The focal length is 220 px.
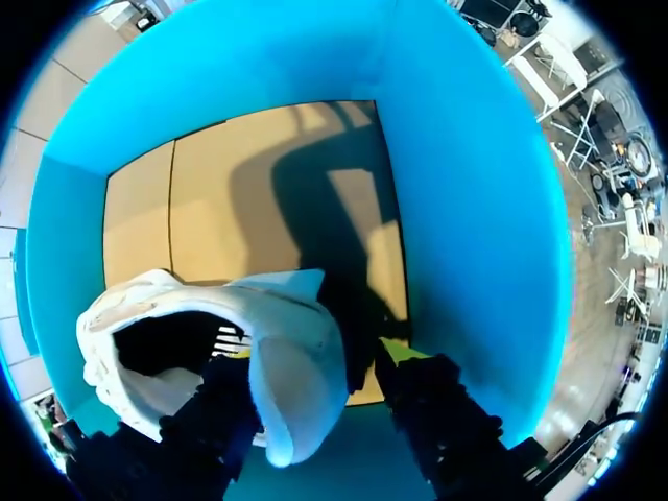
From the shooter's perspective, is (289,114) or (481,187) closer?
(481,187)

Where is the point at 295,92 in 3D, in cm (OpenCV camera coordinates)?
(-3.2, -14.4, 15.4)

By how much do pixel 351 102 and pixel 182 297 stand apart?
0.206 metres

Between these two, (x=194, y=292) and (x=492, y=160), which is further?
(x=194, y=292)

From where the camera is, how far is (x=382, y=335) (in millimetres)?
168

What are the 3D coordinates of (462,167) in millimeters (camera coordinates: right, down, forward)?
(55, -37, 75)

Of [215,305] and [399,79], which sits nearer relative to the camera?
[215,305]

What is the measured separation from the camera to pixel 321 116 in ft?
0.565

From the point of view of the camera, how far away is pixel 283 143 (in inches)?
6.78

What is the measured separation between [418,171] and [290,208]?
0.100m

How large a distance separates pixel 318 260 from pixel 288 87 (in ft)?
0.499

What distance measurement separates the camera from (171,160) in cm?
17.2

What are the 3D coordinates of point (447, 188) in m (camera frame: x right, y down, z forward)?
(0.055, -0.032, 0.093)

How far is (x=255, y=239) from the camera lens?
171 mm

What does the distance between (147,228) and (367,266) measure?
0.738 ft

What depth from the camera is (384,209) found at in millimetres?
171

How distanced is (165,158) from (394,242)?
25.0 cm

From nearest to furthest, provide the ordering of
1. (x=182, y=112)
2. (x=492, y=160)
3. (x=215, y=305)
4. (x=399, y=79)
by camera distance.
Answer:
(x=492, y=160), (x=215, y=305), (x=399, y=79), (x=182, y=112)

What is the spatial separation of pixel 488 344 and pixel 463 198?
0.204ft

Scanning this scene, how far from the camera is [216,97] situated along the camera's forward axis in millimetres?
135

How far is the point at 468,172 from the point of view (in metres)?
0.073

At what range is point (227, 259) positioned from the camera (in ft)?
0.561

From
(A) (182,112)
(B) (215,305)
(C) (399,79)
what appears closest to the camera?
(B) (215,305)
